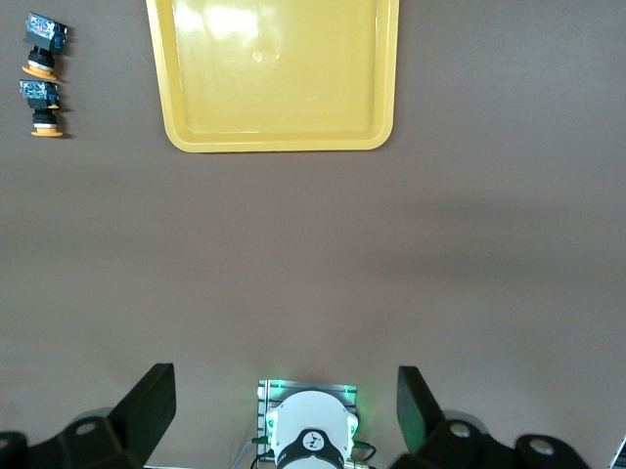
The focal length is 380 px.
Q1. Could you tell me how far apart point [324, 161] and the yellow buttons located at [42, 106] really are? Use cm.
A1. 42.3

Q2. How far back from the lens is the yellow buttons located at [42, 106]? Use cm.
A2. 54.9

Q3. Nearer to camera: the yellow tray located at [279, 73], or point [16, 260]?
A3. yellow tray located at [279, 73]

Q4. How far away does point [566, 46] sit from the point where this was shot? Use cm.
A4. 53.4

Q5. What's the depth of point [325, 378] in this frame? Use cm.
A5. 75.0

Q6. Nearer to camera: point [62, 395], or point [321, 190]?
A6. point [321, 190]

